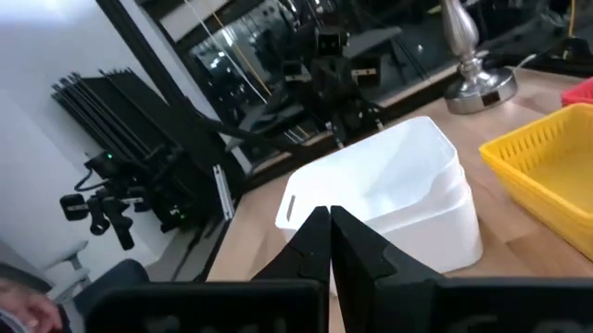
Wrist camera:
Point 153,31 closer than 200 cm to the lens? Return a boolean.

false

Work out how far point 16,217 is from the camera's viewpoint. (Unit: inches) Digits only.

83.4

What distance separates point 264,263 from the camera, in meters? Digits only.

0.506

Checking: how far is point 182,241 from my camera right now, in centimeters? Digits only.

300.8

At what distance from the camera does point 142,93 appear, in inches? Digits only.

120.1

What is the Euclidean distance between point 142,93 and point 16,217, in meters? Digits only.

1.507

